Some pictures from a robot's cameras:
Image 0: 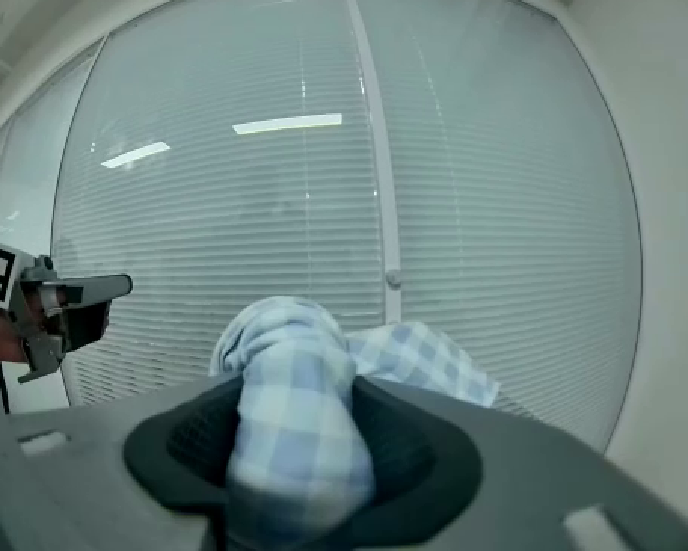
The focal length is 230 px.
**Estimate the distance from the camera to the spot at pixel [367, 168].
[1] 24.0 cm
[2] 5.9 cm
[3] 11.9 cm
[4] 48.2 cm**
4

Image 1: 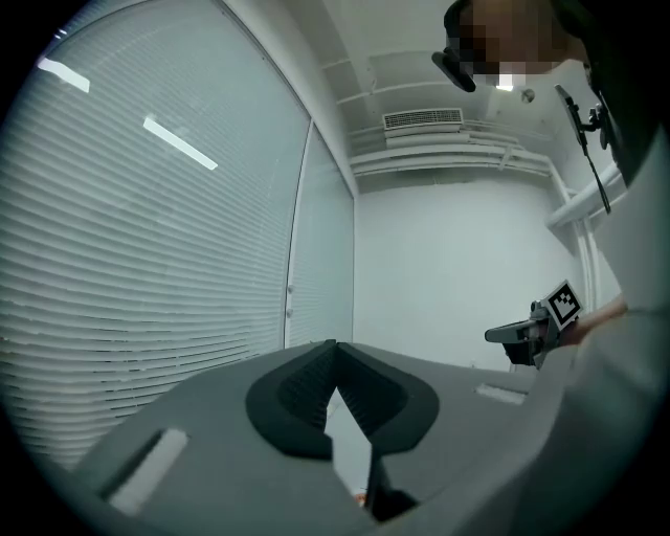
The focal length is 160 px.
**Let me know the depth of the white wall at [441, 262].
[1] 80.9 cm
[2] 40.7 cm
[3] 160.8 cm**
3

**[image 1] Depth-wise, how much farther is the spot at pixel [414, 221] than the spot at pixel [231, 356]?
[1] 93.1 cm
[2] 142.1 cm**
2

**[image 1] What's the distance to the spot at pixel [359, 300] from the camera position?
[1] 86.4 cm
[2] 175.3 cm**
2

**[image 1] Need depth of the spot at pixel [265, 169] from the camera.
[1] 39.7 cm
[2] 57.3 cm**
2

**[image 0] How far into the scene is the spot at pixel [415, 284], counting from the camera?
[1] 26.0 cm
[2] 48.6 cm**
2

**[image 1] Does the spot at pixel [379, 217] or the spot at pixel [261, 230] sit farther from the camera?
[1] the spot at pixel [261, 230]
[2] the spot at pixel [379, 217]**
2

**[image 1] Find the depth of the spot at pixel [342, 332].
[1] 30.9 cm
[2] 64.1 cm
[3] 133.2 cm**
3

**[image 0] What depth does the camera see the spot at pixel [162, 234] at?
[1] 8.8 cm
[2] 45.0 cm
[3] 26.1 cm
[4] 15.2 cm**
2

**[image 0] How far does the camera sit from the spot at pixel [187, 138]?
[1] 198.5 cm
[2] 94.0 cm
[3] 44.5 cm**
3

